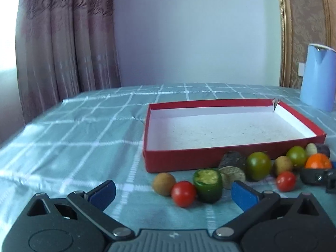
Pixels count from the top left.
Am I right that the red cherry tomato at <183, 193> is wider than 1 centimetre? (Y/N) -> Y
